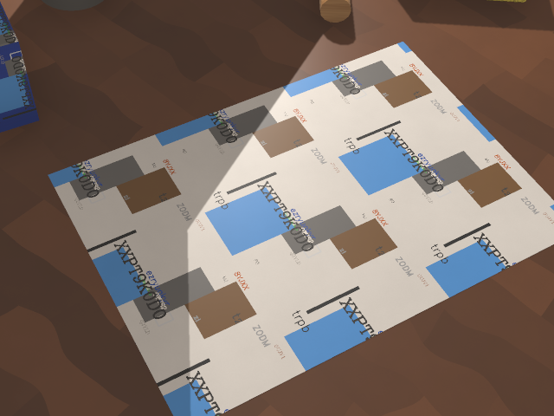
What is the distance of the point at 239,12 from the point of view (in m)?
0.683

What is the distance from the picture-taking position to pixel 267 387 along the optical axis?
1.590 ft

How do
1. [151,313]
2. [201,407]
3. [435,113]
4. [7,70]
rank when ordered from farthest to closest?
[435,113]
[7,70]
[151,313]
[201,407]

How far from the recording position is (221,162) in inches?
23.06

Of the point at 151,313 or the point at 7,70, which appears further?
the point at 7,70

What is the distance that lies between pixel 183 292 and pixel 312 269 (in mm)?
83

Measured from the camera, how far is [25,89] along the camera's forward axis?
0.574m

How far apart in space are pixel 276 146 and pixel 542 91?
0.214 m

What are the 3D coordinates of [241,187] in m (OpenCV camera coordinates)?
(-0.024, -0.014, 0.573)

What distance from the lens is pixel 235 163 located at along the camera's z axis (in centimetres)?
58.6

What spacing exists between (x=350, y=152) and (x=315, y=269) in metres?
0.104

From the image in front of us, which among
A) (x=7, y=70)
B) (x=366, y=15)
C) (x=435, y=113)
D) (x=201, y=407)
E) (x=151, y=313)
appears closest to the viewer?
(x=201, y=407)

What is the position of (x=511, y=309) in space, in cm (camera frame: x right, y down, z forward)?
(14.7, 6.4, 52.4)

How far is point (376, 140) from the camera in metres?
0.605

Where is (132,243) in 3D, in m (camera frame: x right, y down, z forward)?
(-0.094, 0.023, 0.541)

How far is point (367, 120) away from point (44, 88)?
0.240m

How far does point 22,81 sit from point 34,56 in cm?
8.1

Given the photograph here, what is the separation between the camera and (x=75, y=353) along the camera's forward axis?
1.617 ft

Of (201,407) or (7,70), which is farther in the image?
(7,70)

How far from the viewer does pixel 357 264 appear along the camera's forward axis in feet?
1.769

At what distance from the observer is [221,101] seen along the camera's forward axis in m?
0.622

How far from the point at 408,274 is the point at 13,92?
0.292 m
